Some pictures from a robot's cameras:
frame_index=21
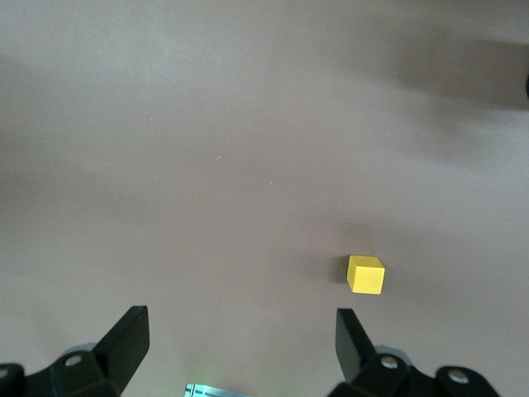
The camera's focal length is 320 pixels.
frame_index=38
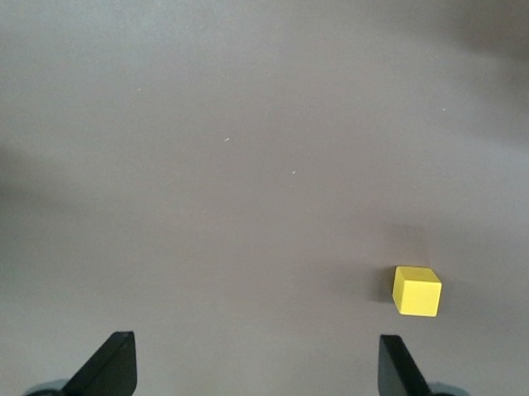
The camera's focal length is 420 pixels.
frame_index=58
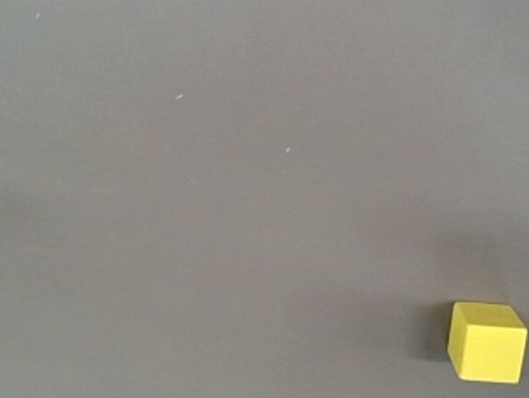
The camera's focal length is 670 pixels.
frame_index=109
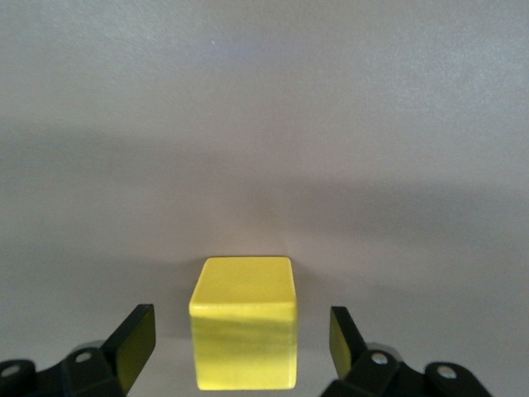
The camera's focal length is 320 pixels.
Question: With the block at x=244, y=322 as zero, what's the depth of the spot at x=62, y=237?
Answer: 38 millimetres

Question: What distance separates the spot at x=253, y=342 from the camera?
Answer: 156 millimetres

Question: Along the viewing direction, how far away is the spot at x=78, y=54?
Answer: 163 millimetres

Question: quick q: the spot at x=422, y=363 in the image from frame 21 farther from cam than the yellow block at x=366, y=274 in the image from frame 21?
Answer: yes

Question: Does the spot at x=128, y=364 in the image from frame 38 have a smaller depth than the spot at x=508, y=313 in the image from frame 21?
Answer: yes

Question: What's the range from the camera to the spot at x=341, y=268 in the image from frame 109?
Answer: 199 millimetres

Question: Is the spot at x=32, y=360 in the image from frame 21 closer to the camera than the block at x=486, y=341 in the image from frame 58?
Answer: no

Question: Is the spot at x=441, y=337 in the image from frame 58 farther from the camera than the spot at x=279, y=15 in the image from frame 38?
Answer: yes

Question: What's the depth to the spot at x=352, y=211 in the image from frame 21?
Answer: 571 millimetres

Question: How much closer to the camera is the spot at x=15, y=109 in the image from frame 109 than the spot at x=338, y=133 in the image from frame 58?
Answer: 387 millimetres

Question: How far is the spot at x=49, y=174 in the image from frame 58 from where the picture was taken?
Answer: 581 millimetres

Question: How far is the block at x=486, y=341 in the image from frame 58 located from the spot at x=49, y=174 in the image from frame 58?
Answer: 393 millimetres

